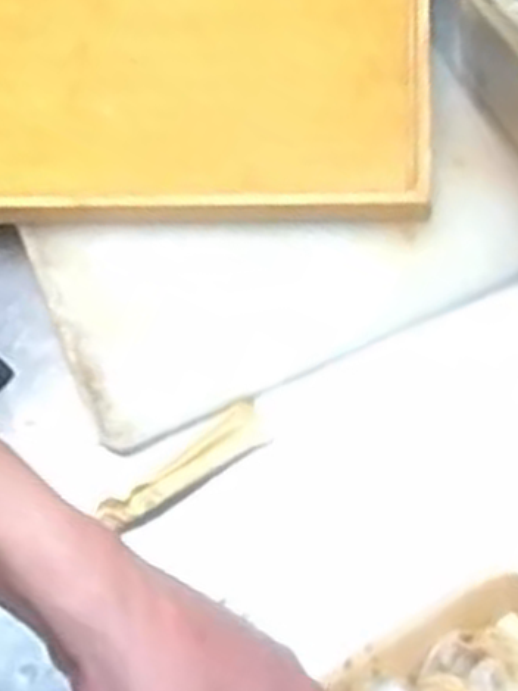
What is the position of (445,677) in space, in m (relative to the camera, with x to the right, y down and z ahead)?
(0.097, 0.170, 0.613)

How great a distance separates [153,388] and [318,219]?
0.486 feet

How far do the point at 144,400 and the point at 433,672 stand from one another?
226 millimetres

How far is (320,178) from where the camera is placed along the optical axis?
0.731m

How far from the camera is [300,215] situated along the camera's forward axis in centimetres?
73.6

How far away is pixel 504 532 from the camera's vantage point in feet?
2.536

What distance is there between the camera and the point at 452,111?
0.771 metres

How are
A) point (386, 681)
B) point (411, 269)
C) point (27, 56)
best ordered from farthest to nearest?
1. point (27, 56)
2. point (411, 269)
3. point (386, 681)

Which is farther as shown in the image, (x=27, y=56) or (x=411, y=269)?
(x=27, y=56)

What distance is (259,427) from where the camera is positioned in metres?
0.704

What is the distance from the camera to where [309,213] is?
73.4 cm

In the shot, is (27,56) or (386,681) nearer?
(386,681)

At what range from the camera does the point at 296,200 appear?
0.732 m

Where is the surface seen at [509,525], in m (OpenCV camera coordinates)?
(0.166, 0.119, 0.772)

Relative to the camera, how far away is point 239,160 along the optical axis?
2.465ft

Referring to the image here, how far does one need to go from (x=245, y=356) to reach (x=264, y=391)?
0.026 meters

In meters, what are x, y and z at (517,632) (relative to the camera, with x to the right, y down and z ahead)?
(0.138, 0.152, 0.625)

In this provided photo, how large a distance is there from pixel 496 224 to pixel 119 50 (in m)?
0.297

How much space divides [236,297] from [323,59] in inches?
7.35

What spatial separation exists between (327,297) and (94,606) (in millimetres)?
349

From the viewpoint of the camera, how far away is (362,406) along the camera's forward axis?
0.788 m

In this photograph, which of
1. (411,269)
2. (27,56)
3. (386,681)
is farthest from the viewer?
(27,56)

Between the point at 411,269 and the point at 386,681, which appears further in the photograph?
the point at 411,269
